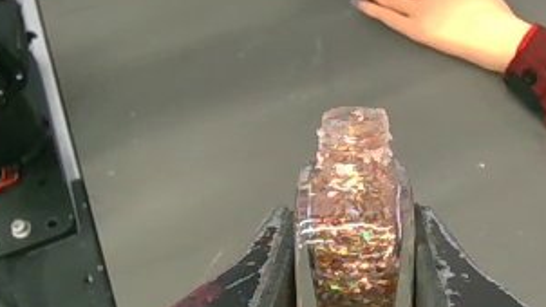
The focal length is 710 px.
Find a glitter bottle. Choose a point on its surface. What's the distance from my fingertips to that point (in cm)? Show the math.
Where the fingertips would meet: pixel (359, 223), depth ≈ 14.9 cm
Glitter bottle: pixel (355, 203), depth ≈ 11.9 cm
Ahead = object depth - fingertip depth = 11.9 - 14.9 = -3.0 cm
Right of the fingertips ≈ 0.0 cm
Down from the fingertips ≈ -0.7 cm
Straight-line distance = √(ahead² + right² + down²) = √((-3.0)² + 0.0² + (-0.7)²) = 3.1 cm
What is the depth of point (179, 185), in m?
0.544
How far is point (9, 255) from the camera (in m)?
0.500
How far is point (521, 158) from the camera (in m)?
0.555
